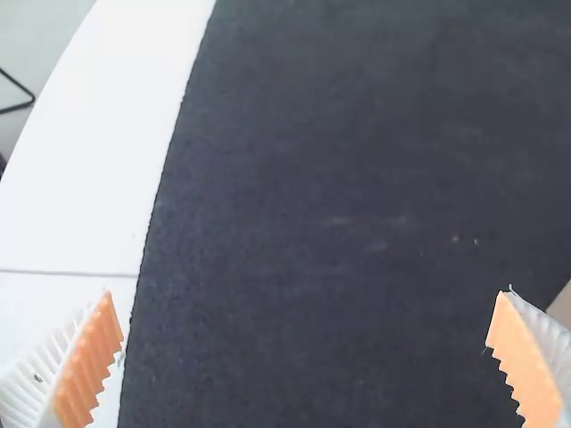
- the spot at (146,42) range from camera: 64.7 centimeters
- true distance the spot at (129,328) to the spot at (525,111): 48.1 centimeters
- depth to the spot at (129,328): 40.0 centimeters
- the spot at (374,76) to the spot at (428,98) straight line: 7.1 centimeters
